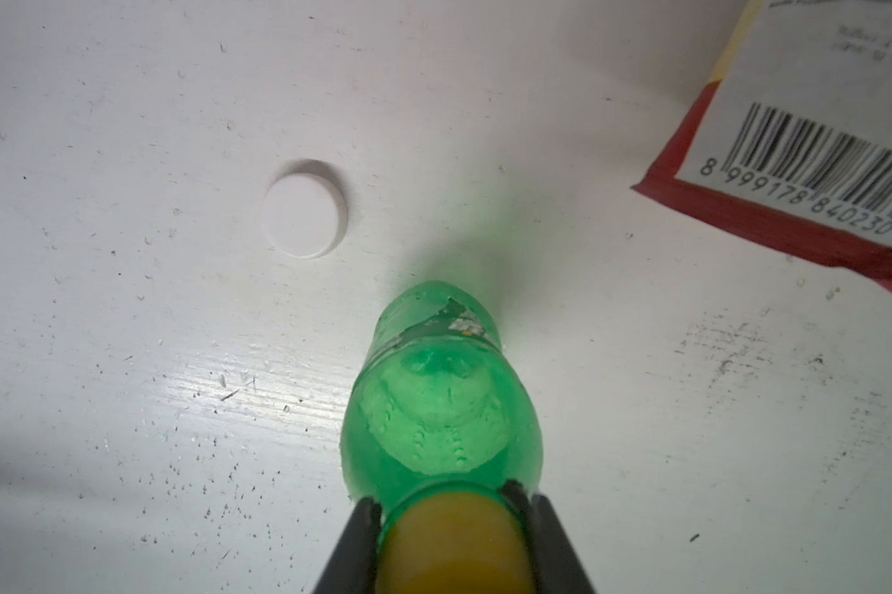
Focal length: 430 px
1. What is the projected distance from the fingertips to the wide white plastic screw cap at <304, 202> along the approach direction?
13.8 centimetres along the approach axis.
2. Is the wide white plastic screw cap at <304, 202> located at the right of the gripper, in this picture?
No
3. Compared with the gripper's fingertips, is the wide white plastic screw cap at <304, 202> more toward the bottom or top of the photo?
The wide white plastic screw cap at <304, 202> is nearer the top of the photo than the gripper's fingertips.
